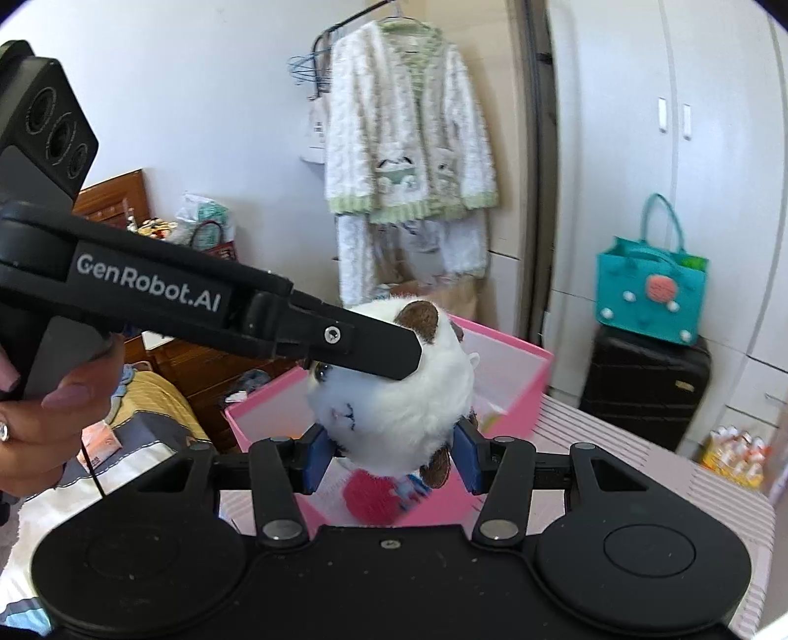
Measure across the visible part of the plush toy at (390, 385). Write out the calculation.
Physical span ≈ 6.0 cm
Edge pixels: (312, 369), (471, 403)
Span in pixels = √((471 - 312)² + (403 - 369)²) = 163 px
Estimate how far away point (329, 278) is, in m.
1.723
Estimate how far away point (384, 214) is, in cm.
101.7
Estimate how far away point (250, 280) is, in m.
0.081
